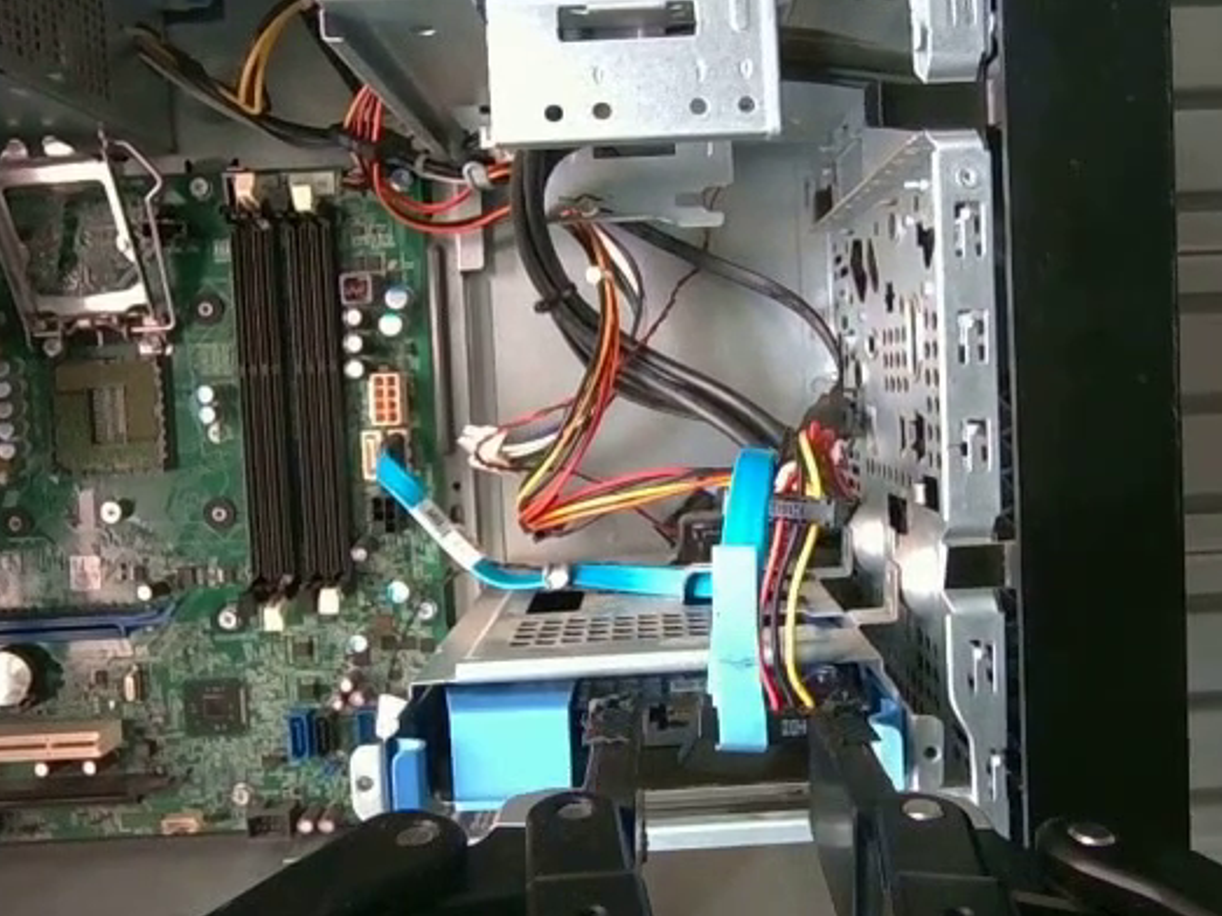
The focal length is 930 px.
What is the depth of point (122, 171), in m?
0.322
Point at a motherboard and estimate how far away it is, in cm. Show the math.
Position in the image: (141, 449)
Endpoints: (189, 174), (189, 833)
Apparent span = 833 − 174 = 659 px
True span ≈ 24.3 cm
Distance from the camera = focal length × true span / apparent span = 930 × 24.3 / 659 = 34.3 cm
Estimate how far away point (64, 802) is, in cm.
33.6
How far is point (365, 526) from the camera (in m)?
0.339
